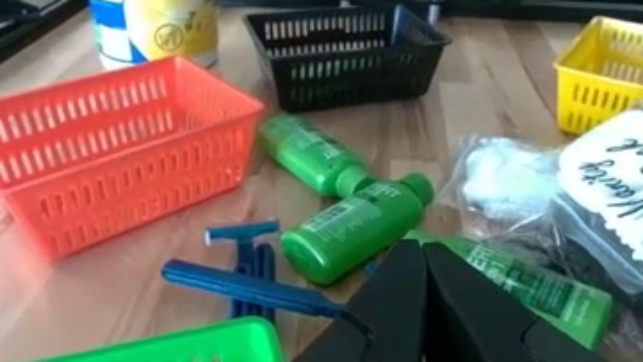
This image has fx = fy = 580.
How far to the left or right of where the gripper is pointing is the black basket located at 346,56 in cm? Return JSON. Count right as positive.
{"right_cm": -2.8}
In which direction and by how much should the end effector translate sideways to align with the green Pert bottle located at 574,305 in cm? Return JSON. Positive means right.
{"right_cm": 8.3}
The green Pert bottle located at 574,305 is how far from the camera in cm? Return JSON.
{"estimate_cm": 26.1}
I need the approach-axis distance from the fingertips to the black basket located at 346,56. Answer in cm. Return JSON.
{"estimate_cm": 36.5}
